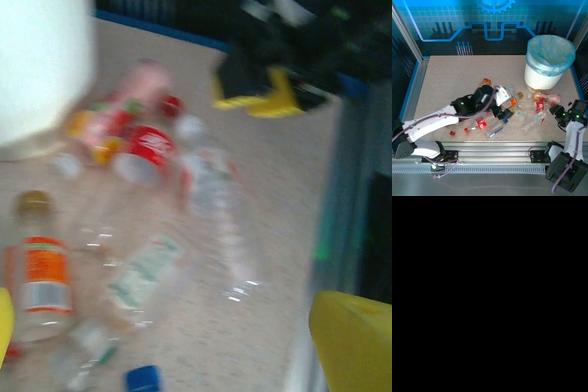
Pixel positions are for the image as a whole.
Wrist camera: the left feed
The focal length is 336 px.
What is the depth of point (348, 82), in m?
0.560
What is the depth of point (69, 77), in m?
0.385
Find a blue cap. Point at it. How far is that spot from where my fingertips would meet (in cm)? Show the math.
Where the fingertips would meet: at (159, 308), depth: about 9.3 cm
Blue cap: at (142, 378), depth: about 27.2 cm
Forward = object depth - fingertip depth = 27.2 - 9.3 = 17.9 cm
Right of the fingertips: about -1.1 cm
Down from the fingertips: about 12.4 cm
Distance = sqrt(forward^2 + right^2 + down^2) = sqrt(17.9^2 + (-1.1)^2 + 12.4^2) = 21.8 cm
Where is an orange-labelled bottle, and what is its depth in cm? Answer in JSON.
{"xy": [39, 275], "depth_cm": 29.4}
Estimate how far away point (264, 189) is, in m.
0.423
